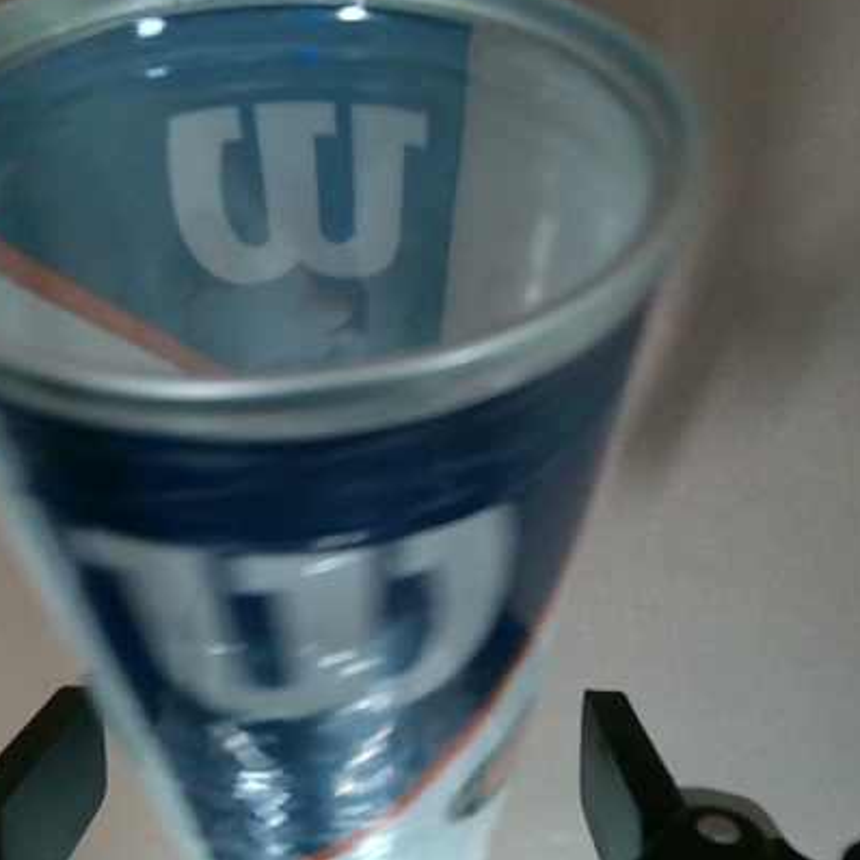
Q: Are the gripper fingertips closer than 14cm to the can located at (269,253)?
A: yes
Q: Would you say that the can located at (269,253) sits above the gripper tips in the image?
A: yes
